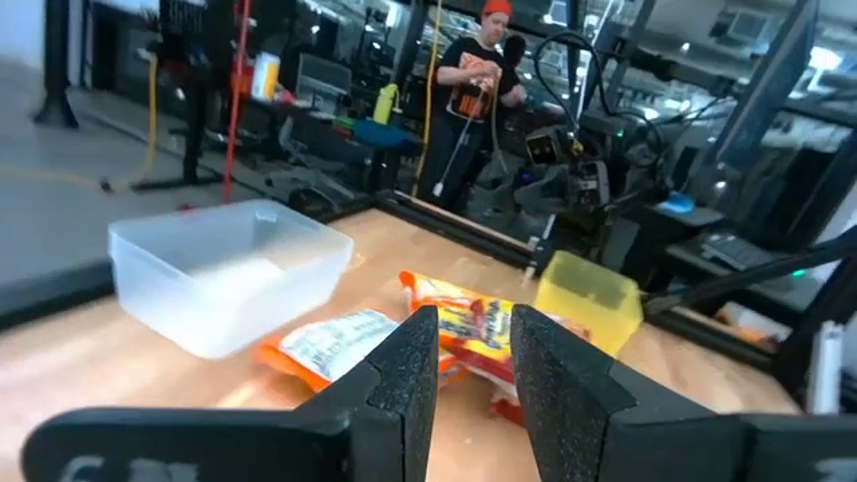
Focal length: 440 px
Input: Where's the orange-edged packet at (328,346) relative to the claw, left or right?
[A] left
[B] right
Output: A
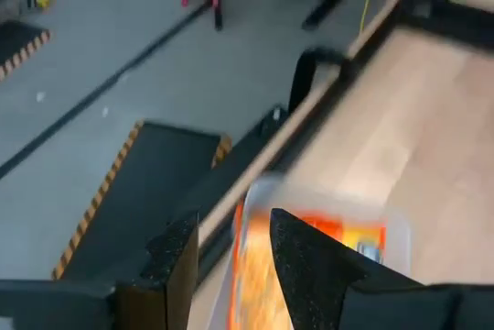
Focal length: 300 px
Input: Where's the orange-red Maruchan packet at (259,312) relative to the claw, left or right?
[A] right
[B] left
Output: A
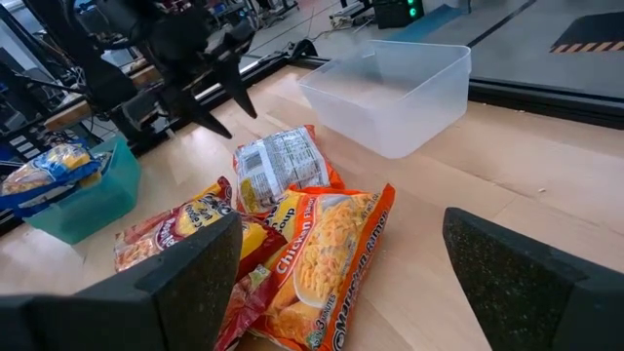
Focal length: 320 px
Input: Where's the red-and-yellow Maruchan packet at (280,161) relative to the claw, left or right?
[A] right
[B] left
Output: B
